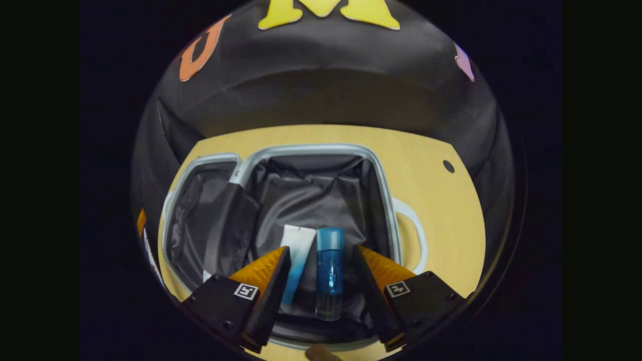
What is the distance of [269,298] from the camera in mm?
72

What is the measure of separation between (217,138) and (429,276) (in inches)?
24.60

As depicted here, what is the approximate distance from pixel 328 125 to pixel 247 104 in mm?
255

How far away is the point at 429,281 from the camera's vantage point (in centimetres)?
6.5

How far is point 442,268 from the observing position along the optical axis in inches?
8.24

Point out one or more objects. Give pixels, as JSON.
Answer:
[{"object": "open suitcase", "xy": [311, 151]}, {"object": "white tube", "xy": [296, 250]}, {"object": "blue bottle", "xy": [330, 273]}]

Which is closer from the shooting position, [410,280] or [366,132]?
[410,280]

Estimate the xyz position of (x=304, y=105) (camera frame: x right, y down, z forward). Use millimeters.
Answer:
(-41, -290, 400)

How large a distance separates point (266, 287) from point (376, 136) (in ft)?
1.512

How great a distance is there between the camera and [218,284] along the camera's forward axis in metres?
0.066

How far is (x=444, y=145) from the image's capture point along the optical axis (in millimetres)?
393

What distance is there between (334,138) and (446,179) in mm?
318

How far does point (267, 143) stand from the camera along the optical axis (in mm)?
420

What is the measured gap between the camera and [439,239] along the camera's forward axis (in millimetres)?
243

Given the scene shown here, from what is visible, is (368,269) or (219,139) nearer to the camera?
(368,269)

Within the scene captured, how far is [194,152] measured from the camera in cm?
42.1

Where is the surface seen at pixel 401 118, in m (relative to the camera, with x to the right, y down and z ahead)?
(0.262, -0.278, 0.424)

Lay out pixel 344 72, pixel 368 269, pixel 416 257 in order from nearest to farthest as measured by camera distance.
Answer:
pixel 368 269 < pixel 416 257 < pixel 344 72
